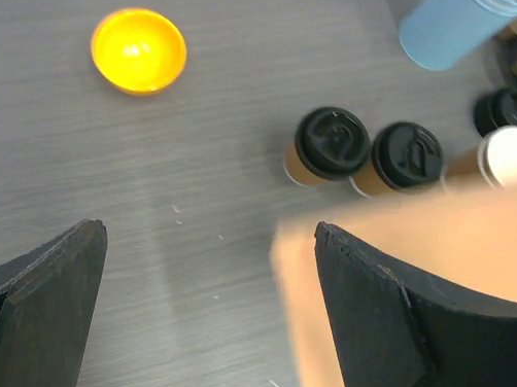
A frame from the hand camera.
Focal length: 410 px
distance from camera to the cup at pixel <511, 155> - 48 cm.
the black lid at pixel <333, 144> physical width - 8 cm.
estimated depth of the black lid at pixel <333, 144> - 45 cm.
